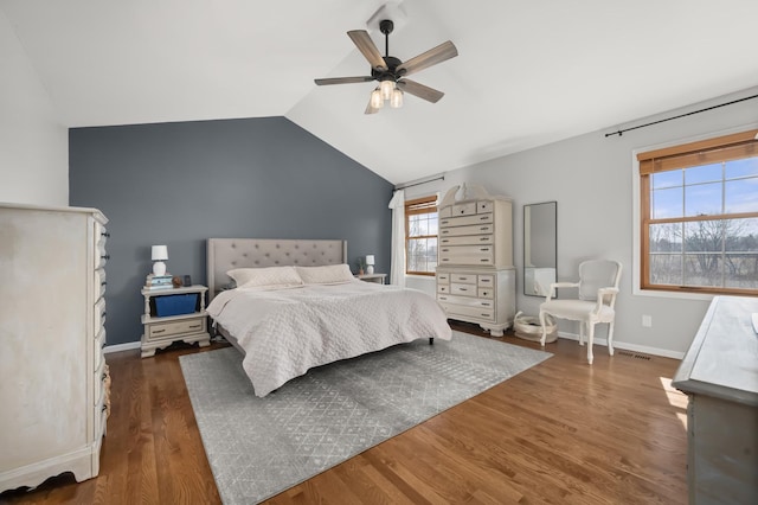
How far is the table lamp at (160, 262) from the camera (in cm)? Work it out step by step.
Edge pixels: (159, 245), (159, 276)
Physical size ≈ 35.7 cm
Size in the image = 276 - 245 = 31 px
Focal length ≈ 320 px
Depth = focal length · physical size / size in the image = 320 · 35.7 / 31 = 368.5 cm
